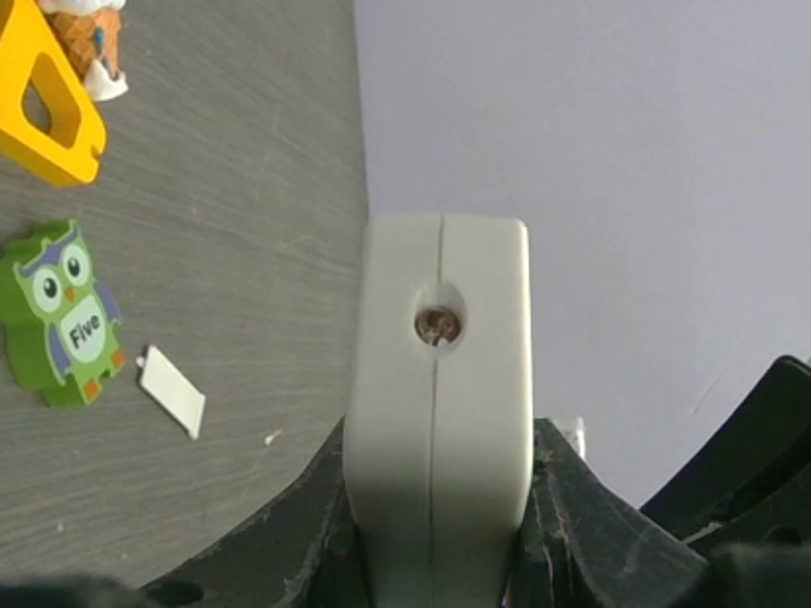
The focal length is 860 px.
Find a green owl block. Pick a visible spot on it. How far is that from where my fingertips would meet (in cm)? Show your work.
Where the fingertips would meet: at (451, 429), depth ≈ 14.9 cm
Green owl block: at (48, 297), depth ≈ 33.7 cm
Ahead = object depth - fingertip depth = 33.7 - 14.9 = 18.8 cm
Right of the fingertips ≈ -16.4 cm
Down from the fingertips ≈ -2.9 cm
Total distance = sqrt(ahead^2 + right^2 + down^2) = sqrt(18.8^2 + (-16.4)^2 + (-2.9)^2) = 25.1 cm
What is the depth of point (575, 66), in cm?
88.8
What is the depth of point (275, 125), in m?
0.642
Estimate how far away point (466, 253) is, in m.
0.100
